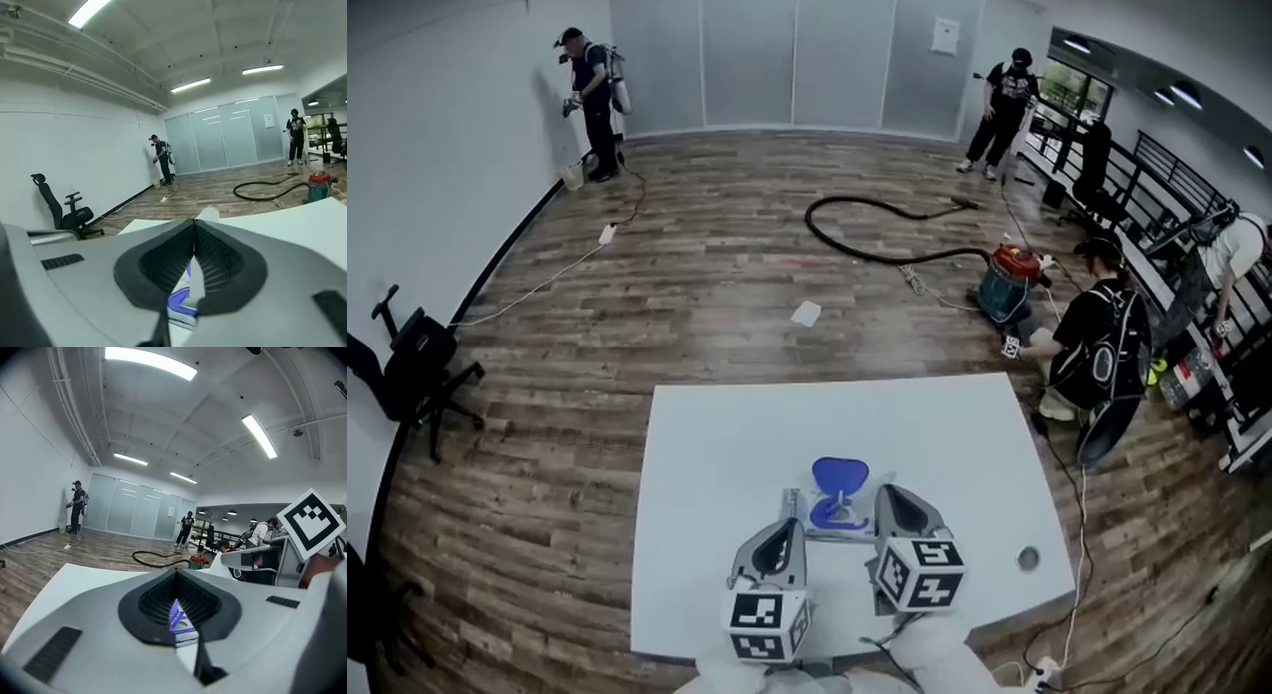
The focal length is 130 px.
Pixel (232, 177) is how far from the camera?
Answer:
roughly 10.2 ft
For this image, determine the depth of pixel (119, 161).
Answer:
roughly 10.1 ft
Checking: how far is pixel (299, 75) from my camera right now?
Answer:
roughly 7.0 ft
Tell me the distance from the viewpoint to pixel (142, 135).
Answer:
roughly 12.8 ft
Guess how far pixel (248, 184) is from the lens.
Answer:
roughly 7.8 ft
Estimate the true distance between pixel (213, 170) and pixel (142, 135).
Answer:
roughly 9.1 ft
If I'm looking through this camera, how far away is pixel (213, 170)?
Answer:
roughly 14.8 ft
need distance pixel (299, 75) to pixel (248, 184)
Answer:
roughly 14.0 ft
